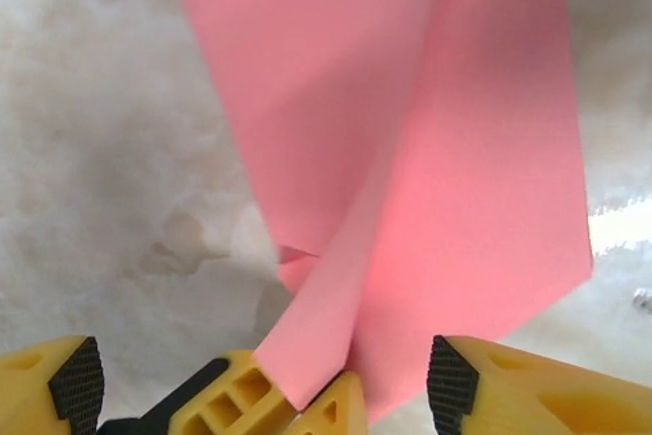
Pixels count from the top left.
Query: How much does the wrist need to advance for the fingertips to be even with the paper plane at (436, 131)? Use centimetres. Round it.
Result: ~6 centimeters
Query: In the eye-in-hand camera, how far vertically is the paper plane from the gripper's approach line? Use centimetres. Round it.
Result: 2 centimeters up
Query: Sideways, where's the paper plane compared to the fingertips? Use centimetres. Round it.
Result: 4 centimeters right
